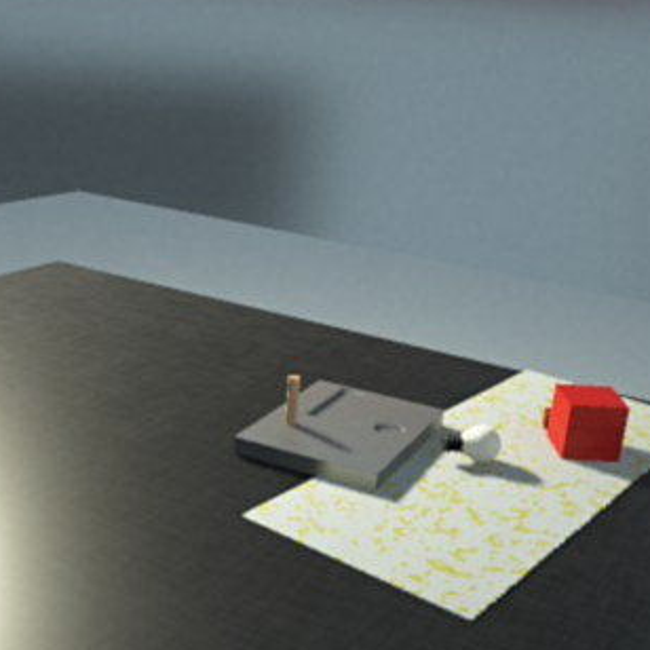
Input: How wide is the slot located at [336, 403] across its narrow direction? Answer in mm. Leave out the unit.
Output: 28
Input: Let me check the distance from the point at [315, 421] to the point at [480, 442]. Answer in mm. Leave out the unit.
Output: 160
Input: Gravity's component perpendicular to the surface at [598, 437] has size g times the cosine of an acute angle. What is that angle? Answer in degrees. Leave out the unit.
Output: 90
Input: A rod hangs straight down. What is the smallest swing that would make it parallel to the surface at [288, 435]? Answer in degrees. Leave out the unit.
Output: 90
